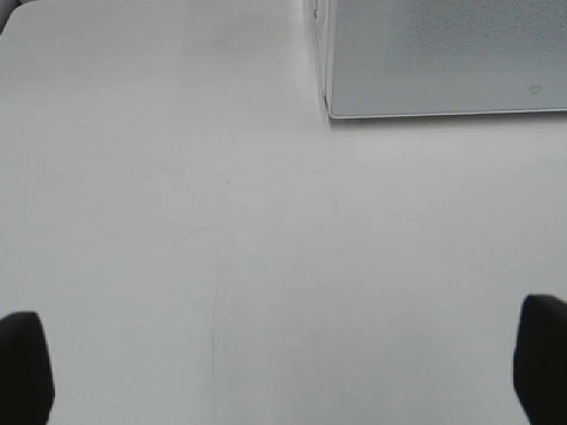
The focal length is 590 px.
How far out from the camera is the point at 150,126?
1.834 ft

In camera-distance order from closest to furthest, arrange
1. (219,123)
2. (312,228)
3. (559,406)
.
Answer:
(559,406) < (312,228) < (219,123)

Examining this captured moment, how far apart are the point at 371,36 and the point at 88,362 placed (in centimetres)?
32.2

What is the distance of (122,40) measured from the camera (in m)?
0.660

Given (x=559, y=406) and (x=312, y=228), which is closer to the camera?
(x=559, y=406)

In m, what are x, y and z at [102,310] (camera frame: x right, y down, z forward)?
(-0.129, 0.070, 0.422)

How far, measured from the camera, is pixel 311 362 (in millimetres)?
390

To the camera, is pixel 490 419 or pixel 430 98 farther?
pixel 430 98

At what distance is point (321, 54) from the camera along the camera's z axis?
0.566m

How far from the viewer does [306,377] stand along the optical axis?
383 mm

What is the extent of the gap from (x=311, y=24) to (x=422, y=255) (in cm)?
34.0

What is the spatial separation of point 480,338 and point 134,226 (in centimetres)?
27.2

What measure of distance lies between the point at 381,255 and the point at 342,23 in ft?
0.604

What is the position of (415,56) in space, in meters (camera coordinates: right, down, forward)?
(0.109, -0.129, 0.492)

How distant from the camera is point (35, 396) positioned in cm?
11.4

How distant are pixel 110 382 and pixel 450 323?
22.9cm

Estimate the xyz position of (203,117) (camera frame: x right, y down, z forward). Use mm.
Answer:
(-77, -91, 566)

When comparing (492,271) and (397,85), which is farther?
(397,85)

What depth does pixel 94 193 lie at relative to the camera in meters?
0.502

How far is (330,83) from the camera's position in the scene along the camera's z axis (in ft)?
1.679

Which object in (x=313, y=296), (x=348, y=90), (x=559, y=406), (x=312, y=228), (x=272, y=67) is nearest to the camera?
(x=559, y=406)

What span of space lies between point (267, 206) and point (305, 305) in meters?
0.101

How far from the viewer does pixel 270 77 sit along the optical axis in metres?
0.605
